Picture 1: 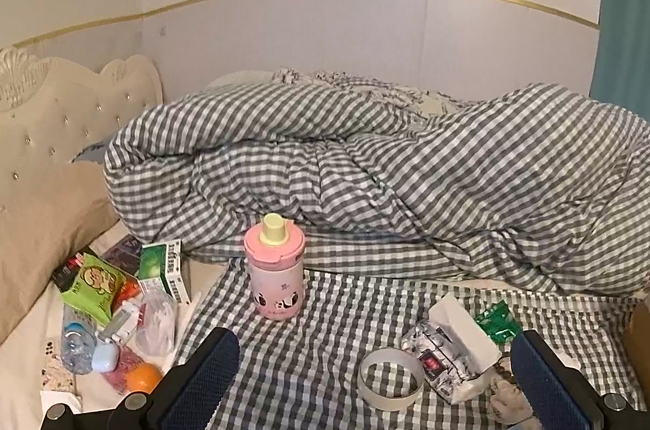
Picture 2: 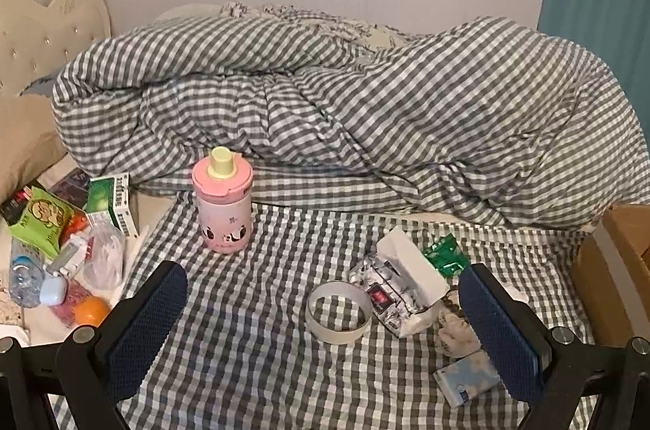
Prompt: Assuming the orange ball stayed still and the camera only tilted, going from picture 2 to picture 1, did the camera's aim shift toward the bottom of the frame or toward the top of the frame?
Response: toward the top of the frame

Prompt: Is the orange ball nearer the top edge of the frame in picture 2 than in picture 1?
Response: yes

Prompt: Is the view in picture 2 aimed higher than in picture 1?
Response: no

